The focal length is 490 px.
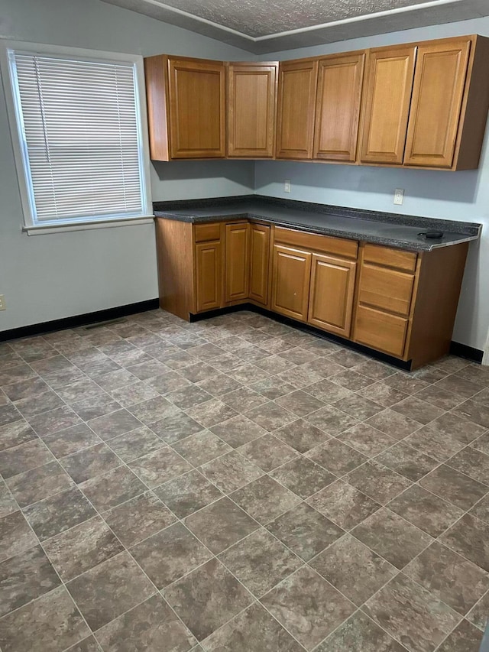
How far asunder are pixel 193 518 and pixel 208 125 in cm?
330

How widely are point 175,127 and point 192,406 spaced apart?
93.4 inches

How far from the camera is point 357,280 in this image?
3.56 meters

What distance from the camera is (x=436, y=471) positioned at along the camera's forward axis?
240 cm

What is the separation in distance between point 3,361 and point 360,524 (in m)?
2.73

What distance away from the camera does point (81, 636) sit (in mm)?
1582

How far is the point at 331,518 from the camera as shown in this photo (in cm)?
210

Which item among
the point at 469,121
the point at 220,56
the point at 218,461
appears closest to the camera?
the point at 218,461

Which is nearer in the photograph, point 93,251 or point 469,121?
point 469,121

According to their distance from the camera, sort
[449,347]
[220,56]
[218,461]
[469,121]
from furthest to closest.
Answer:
[220,56]
[449,347]
[469,121]
[218,461]

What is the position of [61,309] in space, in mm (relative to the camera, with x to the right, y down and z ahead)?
(-1533, -134, 4066)

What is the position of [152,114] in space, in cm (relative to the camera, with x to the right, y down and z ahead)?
(-78, -179, 409)

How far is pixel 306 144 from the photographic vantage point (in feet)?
13.3

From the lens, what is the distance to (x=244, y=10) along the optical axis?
3.56 metres

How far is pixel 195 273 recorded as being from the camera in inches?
163

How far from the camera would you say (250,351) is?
3766mm

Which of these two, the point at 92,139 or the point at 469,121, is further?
the point at 92,139

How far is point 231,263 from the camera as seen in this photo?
4383 millimetres

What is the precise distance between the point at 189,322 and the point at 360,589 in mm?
2905

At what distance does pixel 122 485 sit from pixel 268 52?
4.14 m

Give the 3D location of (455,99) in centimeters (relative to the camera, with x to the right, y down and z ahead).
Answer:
(131, -140, 301)

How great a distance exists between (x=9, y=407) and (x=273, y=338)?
6.64 ft

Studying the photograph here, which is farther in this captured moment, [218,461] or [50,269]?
[50,269]
